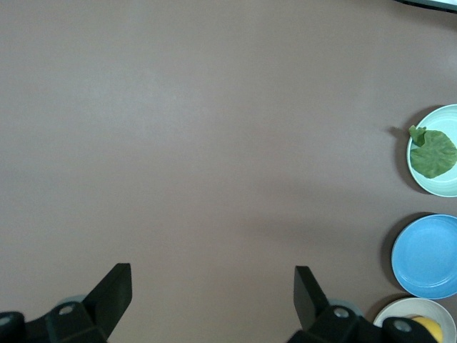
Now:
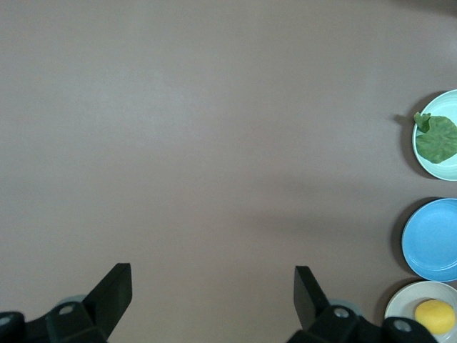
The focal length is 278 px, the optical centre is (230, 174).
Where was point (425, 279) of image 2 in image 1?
[413, 296]
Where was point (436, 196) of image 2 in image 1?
[428, 212]
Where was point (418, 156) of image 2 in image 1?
[412, 169]
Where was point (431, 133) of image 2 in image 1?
[426, 148]
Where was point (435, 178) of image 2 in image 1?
[428, 193]
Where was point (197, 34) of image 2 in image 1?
[193, 35]
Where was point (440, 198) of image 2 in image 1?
[432, 213]
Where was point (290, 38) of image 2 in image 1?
[288, 43]
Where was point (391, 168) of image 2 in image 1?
[384, 180]
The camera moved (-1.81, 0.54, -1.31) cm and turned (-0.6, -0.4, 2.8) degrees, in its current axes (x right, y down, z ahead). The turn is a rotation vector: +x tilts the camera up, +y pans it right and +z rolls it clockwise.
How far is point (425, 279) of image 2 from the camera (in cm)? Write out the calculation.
Same point in image 1: (413, 296)
Lens distortion: small
Without the rotation = (413, 296) rotated by (0.6, 0.4, -2.8) degrees = (421, 284)
Shift in y = 284 − 279 = 5 px, too small to triangulate
Depth by eye ≈ 66.0 cm
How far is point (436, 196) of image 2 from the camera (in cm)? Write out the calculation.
Same point in image 1: (428, 212)
Lens distortion: small
Without the rotation = (428, 212) rotated by (0.6, 0.4, -2.8) degrees = (432, 199)
Shift in x = 432 − 436 = -4 px, too small to triangulate
Depth by eye ≈ 63.6 cm
